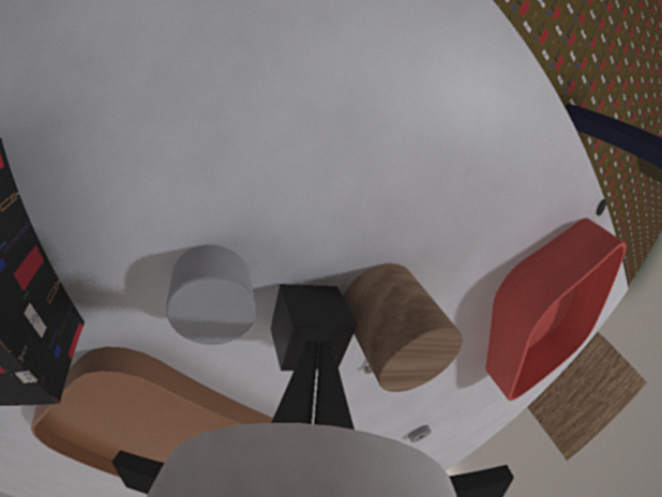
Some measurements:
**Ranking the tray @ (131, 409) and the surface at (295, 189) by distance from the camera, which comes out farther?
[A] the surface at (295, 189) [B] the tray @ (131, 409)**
B

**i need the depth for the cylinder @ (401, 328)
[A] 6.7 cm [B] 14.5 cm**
B

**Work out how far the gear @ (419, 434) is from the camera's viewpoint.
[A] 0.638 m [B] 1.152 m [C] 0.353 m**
C

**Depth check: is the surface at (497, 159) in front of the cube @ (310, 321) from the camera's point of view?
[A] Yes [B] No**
B

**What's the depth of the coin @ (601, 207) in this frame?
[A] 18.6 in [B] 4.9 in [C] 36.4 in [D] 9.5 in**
D

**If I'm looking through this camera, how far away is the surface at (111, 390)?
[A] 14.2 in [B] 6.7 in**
B

